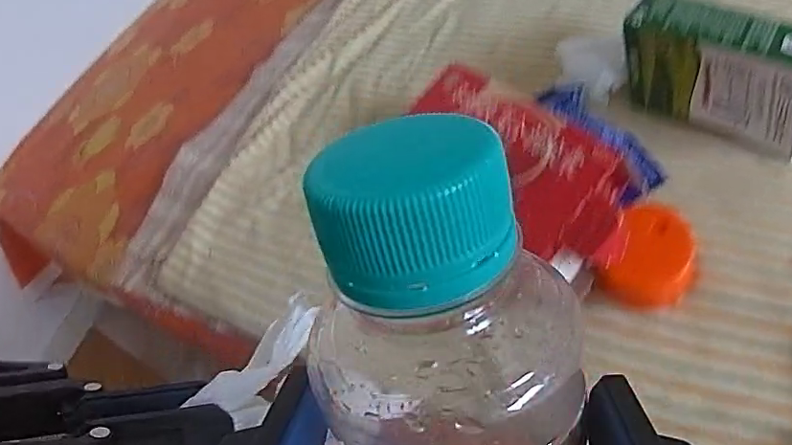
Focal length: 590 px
Operator: Applying a synthetic depth-of-field filter focused right near the lens, which would lose more detail, the orange lid at column 656, row 270 or the teal cap at column 411, row 213?
Robot: the orange lid
Operator: Which way should the orange lid at column 656, row 270 slide to get farther from the centre of the photo, left or right?
Robot: right
Operator: Turn the picture a quarter turn clockwise: would the orange lid at column 656, row 270 be below or above the teal cap at column 411, row 213?
Robot: below
Operator: Someone says the teal cap at column 411, row 213 is farther from the camera than the orange lid at column 656, row 270. Are they right?
Robot: no
